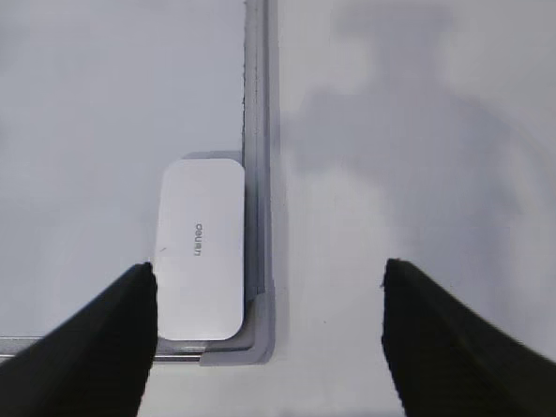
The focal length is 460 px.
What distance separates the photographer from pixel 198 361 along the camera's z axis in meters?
0.316

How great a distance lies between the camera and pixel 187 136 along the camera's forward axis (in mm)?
386

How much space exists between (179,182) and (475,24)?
0.995 feet

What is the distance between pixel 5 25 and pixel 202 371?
14.86 inches

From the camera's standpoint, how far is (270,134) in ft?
1.279

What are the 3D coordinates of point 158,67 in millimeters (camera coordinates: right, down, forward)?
(-108, -128, 413)

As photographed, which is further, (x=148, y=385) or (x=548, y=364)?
(x=148, y=385)

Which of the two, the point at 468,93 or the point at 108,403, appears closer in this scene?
the point at 108,403

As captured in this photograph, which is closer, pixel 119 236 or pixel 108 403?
pixel 108 403

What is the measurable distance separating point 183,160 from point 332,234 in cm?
12.8

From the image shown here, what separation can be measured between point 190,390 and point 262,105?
0.752ft

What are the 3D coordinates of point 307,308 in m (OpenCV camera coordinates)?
(0.021, 0.074, 0.340)

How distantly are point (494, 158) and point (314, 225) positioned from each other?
0.508 ft

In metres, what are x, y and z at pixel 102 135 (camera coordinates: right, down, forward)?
(-0.150, -0.063, 0.393)

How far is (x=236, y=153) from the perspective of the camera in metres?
0.377

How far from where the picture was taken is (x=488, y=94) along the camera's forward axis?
393 millimetres

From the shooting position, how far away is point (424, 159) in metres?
0.375

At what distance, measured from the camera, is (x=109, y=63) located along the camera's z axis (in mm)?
418

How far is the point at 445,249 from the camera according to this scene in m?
0.350

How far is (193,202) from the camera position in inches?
12.88

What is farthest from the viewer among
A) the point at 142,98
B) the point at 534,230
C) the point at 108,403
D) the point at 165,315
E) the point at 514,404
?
the point at 142,98

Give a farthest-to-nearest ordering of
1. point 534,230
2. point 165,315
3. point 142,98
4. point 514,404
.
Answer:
point 142,98, point 534,230, point 165,315, point 514,404

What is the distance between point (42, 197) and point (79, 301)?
3.74 inches
